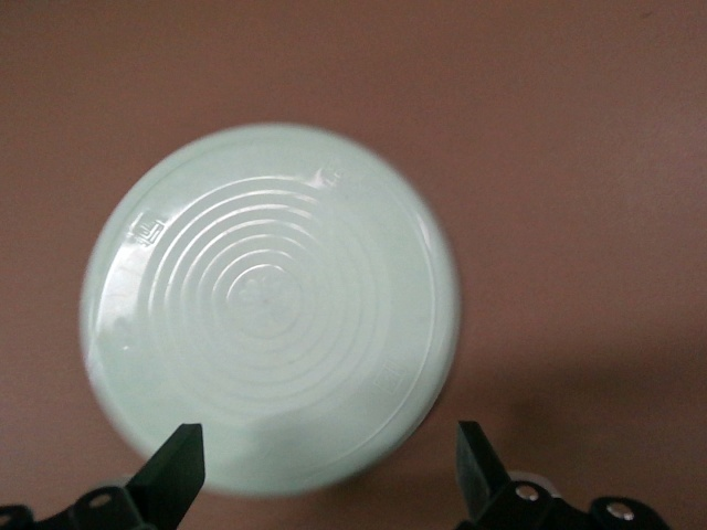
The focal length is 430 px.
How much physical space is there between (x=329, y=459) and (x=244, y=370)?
0.058m

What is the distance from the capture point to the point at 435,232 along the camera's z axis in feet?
0.693

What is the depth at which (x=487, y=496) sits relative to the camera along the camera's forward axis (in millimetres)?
113

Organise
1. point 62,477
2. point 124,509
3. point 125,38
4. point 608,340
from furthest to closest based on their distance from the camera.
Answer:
1. point 125,38
2. point 62,477
3. point 608,340
4. point 124,509

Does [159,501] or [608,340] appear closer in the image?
[159,501]

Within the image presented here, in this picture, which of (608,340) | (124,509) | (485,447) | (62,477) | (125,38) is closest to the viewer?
(124,509)

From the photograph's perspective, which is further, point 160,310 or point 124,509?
point 160,310

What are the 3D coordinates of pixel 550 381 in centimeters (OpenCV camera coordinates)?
(9.0, 5.2, 19.8)

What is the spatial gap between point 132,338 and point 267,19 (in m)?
0.190

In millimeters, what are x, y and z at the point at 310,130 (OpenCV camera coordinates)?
(-24, -73, 225)

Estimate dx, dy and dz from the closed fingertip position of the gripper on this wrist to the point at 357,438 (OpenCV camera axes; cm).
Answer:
(1.1, 1.6, 3.4)

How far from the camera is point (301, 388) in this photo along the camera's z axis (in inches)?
7.92

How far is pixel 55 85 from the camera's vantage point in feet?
0.827

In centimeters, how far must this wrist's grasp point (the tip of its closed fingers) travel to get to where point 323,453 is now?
4.1

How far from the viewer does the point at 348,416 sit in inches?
7.82

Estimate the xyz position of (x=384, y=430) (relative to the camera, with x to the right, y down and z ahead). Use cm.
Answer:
(1.3, 7.5, 19.9)

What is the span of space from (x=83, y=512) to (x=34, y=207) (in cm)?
20.9

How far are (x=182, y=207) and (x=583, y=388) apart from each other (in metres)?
0.214

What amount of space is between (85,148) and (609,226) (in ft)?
0.936

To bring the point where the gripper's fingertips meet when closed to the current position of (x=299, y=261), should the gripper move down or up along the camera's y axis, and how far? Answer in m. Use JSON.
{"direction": "up", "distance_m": 0.066}

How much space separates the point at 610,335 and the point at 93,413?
0.260 m

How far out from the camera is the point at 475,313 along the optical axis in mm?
207

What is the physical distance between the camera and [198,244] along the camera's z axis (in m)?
0.215

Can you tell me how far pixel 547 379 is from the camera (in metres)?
0.199

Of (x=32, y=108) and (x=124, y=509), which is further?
(x=32, y=108)

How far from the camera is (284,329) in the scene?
0.205m

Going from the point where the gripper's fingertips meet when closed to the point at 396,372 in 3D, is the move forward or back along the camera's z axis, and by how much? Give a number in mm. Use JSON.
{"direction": "forward", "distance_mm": 36}
